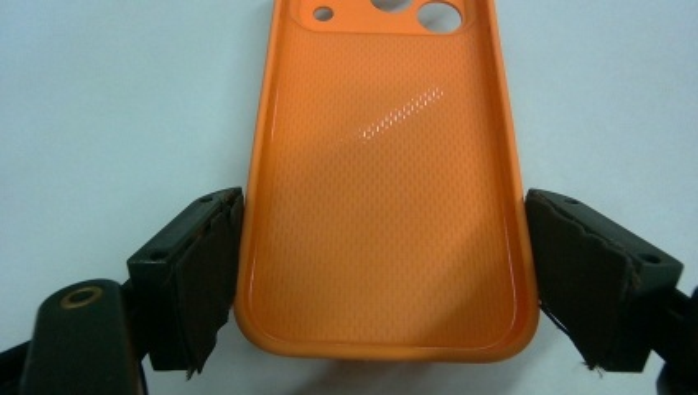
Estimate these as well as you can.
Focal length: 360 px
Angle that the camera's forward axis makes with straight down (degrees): 22
